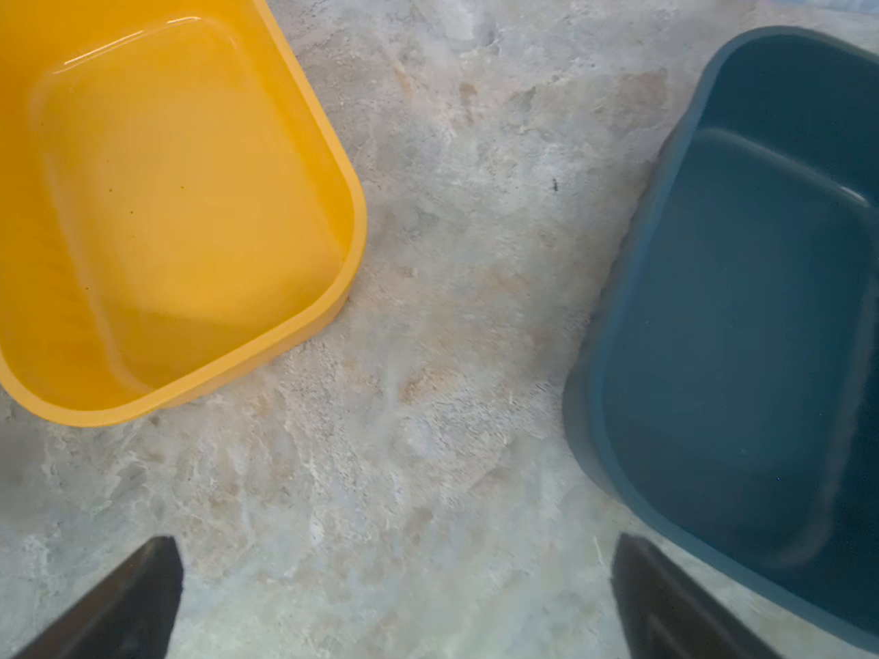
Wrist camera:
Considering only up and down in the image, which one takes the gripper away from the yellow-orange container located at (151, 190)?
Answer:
down
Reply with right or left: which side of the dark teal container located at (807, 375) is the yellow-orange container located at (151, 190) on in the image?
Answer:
left
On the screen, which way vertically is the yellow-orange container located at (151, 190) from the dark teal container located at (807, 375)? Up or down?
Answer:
up
